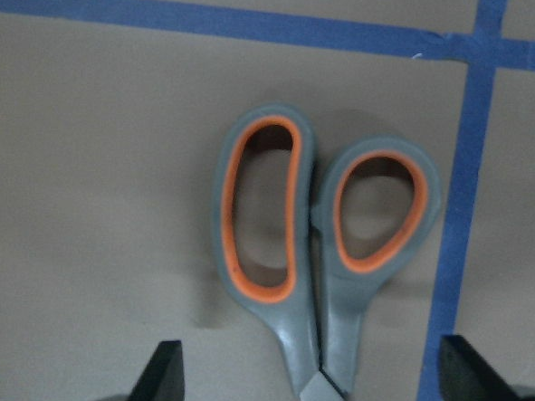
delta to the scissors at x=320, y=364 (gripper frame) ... 0.4 cm right, 0.4 cm down, 0.7 cm back
